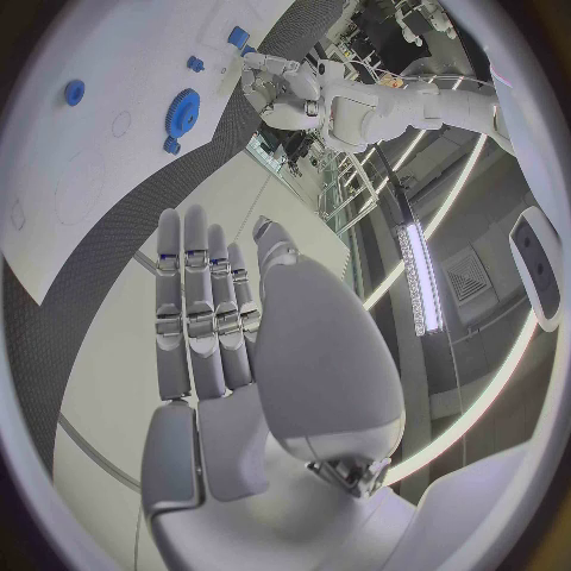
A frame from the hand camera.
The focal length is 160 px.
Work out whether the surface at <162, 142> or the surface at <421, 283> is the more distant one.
surface at <421, 283>
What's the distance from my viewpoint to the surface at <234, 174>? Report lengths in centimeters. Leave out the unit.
87.8
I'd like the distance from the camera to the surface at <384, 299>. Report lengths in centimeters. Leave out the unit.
183.2
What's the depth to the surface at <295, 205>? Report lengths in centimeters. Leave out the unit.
106.7
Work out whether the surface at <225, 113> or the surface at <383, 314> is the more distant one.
surface at <383, 314>
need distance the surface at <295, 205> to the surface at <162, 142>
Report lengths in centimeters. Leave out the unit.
99.4
